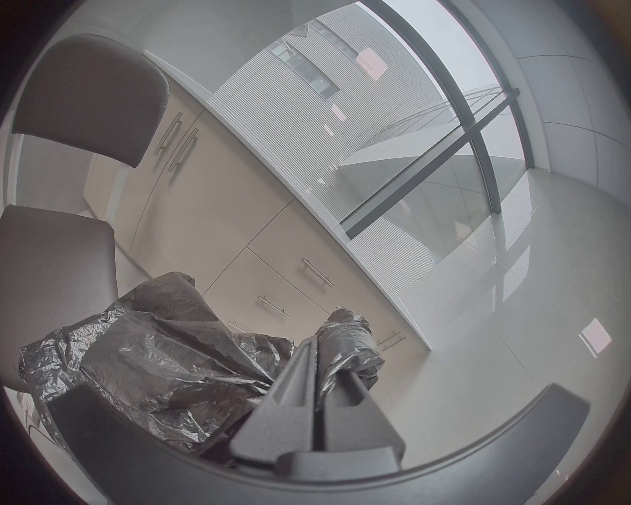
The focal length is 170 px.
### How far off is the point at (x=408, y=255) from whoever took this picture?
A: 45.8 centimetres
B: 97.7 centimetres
B

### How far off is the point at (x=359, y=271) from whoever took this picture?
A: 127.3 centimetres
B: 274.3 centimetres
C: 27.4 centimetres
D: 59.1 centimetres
D

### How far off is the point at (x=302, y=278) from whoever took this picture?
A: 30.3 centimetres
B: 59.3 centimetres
B

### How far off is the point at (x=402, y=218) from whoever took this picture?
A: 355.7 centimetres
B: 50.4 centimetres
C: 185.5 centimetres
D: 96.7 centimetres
D

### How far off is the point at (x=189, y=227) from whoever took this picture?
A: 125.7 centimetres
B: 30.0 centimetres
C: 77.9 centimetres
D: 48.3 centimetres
D

